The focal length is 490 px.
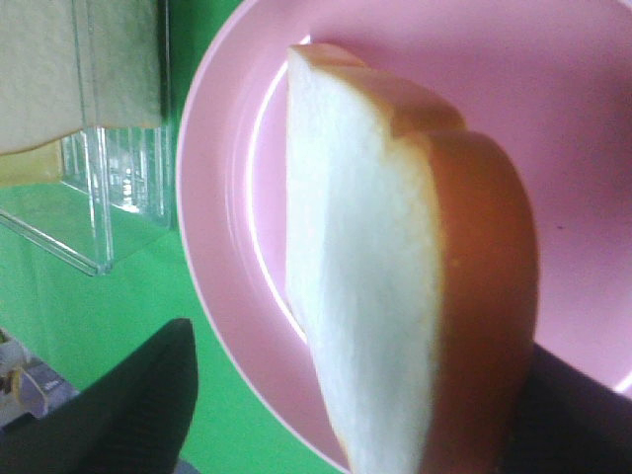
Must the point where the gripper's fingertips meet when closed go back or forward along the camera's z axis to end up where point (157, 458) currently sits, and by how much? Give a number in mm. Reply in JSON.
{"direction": "back", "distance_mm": 25}

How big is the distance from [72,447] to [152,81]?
0.662 ft

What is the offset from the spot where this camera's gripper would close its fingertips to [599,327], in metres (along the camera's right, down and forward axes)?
(0.084, 0.001, 0.027)

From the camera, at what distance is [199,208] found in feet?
0.749

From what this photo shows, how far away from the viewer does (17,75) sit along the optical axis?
182 millimetres

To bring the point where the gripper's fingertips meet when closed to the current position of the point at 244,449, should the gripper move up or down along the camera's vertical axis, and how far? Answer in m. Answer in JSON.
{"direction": "down", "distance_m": 0.115}

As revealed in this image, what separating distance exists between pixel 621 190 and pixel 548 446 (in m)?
0.088

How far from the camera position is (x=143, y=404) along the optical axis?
0.292 ft

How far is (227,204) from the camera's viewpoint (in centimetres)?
23.4

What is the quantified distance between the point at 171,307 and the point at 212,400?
0.217 feet

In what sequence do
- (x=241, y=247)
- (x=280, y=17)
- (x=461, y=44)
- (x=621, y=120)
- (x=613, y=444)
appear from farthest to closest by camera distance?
(x=241, y=247) → (x=280, y=17) → (x=461, y=44) → (x=621, y=120) → (x=613, y=444)

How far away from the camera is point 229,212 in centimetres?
23.5

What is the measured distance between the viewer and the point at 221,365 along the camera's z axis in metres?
0.300

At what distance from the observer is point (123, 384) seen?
0.087 meters

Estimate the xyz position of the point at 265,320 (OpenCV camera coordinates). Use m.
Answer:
(-0.025, 0.049, 0.240)

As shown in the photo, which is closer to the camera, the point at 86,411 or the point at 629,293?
the point at 86,411

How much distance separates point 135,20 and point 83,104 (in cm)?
4.5

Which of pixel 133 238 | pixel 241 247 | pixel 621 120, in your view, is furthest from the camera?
pixel 133 238

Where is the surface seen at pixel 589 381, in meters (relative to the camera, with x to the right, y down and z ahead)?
(0.046, 0.027, 0.084)

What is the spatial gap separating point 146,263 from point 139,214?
3.7 centimetres

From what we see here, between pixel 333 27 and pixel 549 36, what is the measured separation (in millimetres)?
73

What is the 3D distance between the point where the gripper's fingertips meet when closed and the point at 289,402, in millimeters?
121

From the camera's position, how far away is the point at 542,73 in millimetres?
146

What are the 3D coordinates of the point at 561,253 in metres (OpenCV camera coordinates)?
(0.075, 0.010, 0.152)

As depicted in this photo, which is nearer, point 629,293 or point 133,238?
point 629,293

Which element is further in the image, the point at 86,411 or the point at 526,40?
the point at 526,40

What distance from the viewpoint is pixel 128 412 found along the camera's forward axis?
8.2 centimetres
